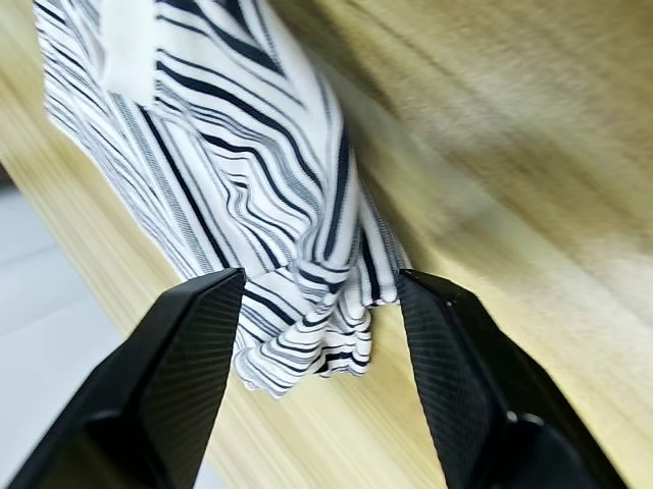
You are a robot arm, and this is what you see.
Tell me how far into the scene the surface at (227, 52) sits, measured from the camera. roughly 8.8 centimeters
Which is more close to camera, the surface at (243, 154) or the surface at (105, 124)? the surface at (243, 154)
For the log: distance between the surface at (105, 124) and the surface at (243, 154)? roughly 14.1 centimeters
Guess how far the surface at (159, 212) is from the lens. roughly 20.3 centimeters
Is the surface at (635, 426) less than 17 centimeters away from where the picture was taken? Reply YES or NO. YES
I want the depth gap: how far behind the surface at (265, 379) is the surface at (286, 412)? roughly 5.9 centimeters
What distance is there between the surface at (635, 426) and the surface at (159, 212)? roughly 24.2 centimeters
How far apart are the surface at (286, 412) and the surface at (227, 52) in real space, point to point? roughly 24.1 centimeters
